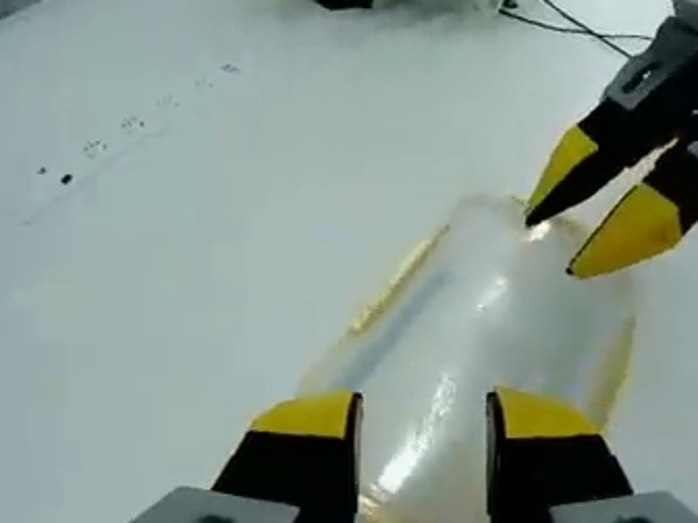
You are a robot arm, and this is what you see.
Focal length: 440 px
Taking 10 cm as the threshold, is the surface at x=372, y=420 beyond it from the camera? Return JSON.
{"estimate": true}
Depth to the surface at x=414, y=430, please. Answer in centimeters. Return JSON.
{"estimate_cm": 21.6}
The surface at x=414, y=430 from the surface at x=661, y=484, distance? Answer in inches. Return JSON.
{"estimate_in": 6.0}
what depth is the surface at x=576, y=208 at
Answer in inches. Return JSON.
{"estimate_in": 12.8}
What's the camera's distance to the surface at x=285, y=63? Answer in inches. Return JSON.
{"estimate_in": 17.2}
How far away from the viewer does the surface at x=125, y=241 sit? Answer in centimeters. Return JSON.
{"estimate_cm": 27.7}
